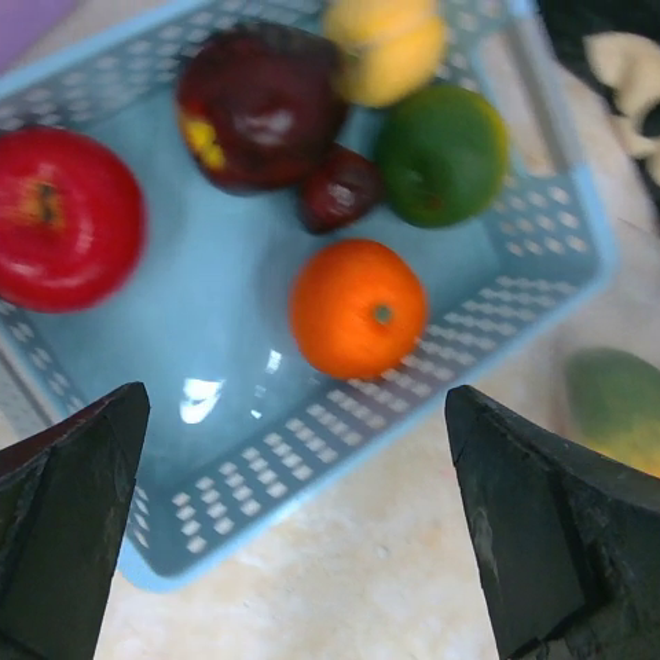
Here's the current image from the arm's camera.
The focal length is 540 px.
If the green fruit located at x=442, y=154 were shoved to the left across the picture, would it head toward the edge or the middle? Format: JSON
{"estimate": "the middle"}
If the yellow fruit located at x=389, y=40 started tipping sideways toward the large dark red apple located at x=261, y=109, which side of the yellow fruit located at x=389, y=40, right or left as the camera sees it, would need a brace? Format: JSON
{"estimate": "left"}
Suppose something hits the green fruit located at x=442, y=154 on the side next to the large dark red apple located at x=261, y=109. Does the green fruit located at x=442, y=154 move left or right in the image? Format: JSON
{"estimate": "right"}
